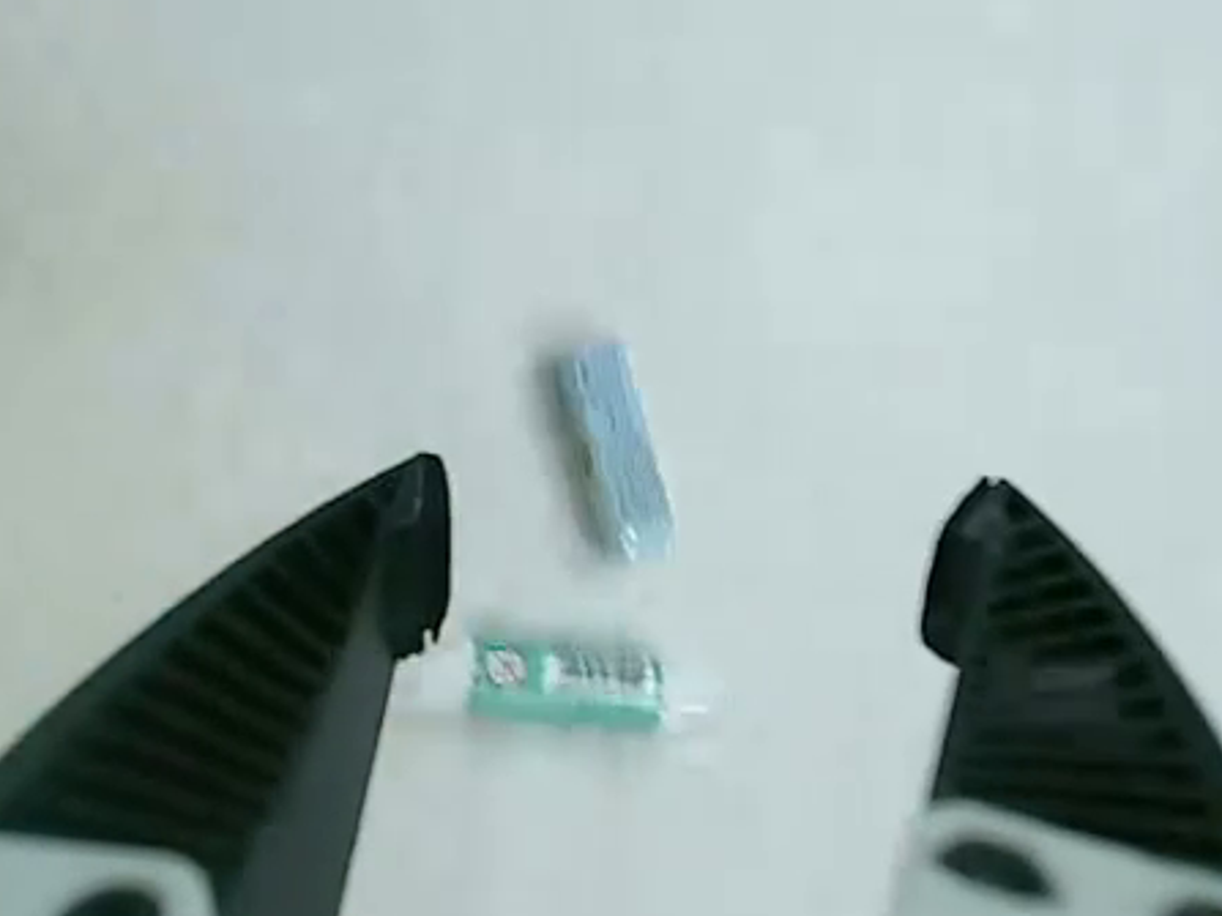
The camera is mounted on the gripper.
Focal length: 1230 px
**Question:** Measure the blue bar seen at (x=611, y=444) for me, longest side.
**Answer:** 2.4 inches

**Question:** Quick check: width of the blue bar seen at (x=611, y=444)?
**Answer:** 0.8 inches

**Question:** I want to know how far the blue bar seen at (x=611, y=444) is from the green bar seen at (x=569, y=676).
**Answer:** 2.5 inches

